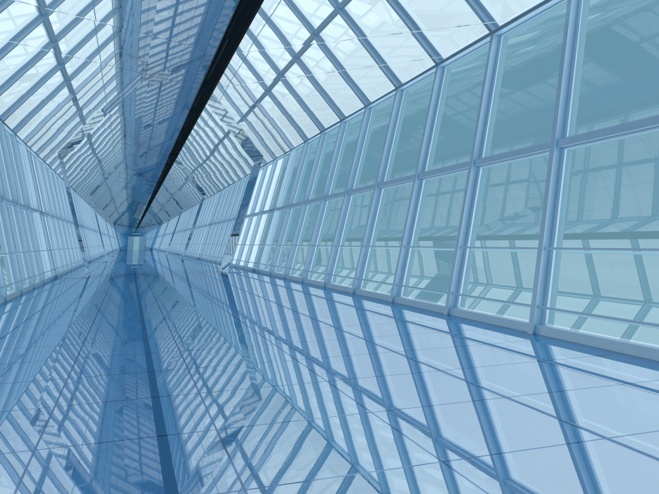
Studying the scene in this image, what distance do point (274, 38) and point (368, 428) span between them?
16.5ft

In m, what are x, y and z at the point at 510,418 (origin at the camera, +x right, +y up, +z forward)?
(1.12, -1.01, 4.19)

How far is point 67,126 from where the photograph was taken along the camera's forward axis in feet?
50.2

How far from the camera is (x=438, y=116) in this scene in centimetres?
3849

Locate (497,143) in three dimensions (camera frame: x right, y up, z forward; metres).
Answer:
(11.57, 6.95, 40.79)

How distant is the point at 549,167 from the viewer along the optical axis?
764cm

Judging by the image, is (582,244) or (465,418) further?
(582,244)

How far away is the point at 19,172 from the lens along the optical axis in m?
18.3

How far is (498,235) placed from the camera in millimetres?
39404

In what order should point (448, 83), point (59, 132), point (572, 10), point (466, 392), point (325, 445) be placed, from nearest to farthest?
point (325, 445)
point (466, 392)
point (572, 10)
point (59, 132)
point (448, 83)

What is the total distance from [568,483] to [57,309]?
1003 cm

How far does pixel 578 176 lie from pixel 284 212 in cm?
2227

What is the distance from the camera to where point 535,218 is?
41.8 metres

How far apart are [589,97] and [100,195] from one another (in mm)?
36821

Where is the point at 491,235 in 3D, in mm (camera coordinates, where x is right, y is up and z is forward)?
(10160, 835, 38970)

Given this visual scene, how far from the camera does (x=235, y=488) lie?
318cm

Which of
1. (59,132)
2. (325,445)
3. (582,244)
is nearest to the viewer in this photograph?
(325,445)

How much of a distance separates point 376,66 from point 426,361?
6137 millimetres

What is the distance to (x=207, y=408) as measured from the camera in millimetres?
4568

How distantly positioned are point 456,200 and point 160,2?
1285 inches

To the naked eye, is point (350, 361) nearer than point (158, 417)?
No

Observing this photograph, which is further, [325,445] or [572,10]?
[572,10]

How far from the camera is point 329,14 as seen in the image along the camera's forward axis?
6.78 metres
